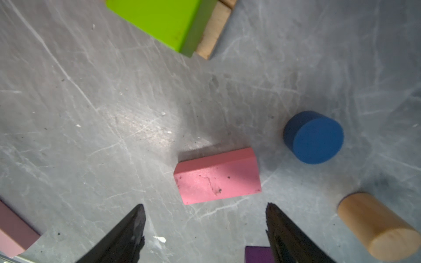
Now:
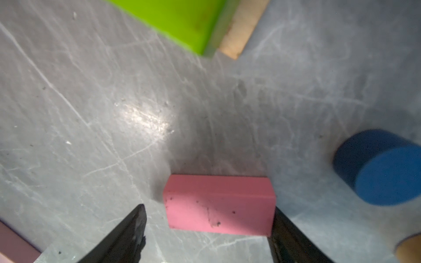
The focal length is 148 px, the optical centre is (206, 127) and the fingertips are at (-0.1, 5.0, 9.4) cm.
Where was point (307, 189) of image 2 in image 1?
[267, 160]
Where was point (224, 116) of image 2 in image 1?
[203, 102]
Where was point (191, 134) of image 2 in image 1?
[179, 117]
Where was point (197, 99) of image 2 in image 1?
[183, 89]
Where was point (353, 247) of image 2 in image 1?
[307, 209]
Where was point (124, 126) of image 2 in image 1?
[126, 110]
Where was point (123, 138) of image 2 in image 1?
[125, 121]
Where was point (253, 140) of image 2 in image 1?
[225, 121]
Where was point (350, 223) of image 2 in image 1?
[301, 188]
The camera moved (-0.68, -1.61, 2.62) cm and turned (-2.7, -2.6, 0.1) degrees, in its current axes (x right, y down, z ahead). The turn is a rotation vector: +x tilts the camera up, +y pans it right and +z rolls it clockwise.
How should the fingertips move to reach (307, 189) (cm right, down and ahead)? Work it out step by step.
Match in image 1: (267, 160)
Lens distortion: small
Corrected for the turn = (267, 160) rotated by (2.7, 2.6, -0.1) degrees = (274, 153)
Parallax in y = 153 − 189 = -36 px
Pixels from centre = 153 − 127 = 26 px
Depth = (focal length × move down − pixels from centre × move ahead) / parallax = (148 × (-1.61) − 26 × 2.62) / (-36) = (-238.28 − 68.12) / (-36) = -306.4 / (-36) = 8.5 cm
Right of the camera ≈ 5.9 cm
Down from the camera ≈ 3.4 cm
Offset = (right, down, depth) − fingertips = (5.9, 3.4, 8.5) − (-0.1, 5.0, 9.4) = (6.0, -1.6, -0.9) cm
Between the fingers? no
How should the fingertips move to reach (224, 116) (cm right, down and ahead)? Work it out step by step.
Match in image 1: (203, 102)
Lens distortion: small
Corrected for the turn = (203, 102) rotated by (2.7, 2.6, -0.1) degrees = (210, 95)
Parallax in y = 95 − 116 = -21 px
Pixels from centre = 95 − 127 = -32 px
Depth = (focal length × move down − pixels from centre × move ahead) / parallax = (148 × (-1.61) − (-32) × 2.62) / (-21) = (-238.28 − (-83.84)) / (-21) = -154.44 / (-21) = 7.4 cm
Right of the camera = (x − centre x) × depth / focal length = (224 − 206) × 7.4 / 148 = 0.9 cm
Down from the camera = (y − centre y) × depth / focal length = (116 − 127) × 7.4 / 148 = -0.6 cm
Offset = (right, down, depth) − fingertips = (0.9, -0.6, 7.4) − (-0.1, 5.0, 9.4) = (1.0, -5.6, -2.0) cm
Between the fingers? no
